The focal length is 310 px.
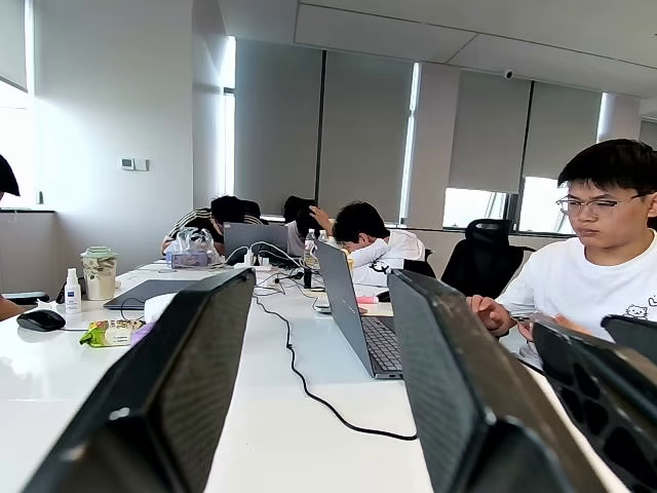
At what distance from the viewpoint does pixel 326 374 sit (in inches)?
23.45

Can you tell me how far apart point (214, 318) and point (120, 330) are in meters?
0.738

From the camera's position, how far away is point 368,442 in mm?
421

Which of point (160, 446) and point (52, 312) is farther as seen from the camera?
point (52, 312)

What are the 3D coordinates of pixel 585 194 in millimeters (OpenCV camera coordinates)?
(604, -162, 734)

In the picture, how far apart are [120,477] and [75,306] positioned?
0.999m

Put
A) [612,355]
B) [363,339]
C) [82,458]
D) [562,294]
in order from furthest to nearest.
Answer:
[562,294], [363,339], [612,355], [82,458]

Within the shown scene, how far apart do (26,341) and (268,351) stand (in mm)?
524

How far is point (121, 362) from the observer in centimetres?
5.9

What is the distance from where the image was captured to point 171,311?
6.8 cm

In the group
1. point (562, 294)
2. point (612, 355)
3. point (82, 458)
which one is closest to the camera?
point (82, 458)

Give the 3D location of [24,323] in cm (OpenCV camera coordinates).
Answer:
(-71.4, 14.0, 71.7)

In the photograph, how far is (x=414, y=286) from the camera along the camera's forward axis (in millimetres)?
76

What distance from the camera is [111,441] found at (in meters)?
0.049

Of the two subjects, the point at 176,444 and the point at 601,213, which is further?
the point at 601,213

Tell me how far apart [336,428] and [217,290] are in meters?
0.437

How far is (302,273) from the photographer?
1.505 m

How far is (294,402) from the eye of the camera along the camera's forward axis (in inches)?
19.76

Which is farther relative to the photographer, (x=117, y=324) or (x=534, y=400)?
(x=117, y=324)

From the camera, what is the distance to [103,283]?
36.14 inches

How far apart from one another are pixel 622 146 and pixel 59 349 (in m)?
1.310

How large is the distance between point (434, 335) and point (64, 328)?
0.947 m

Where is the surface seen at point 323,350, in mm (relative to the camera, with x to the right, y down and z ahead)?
(-14, 198, 698)
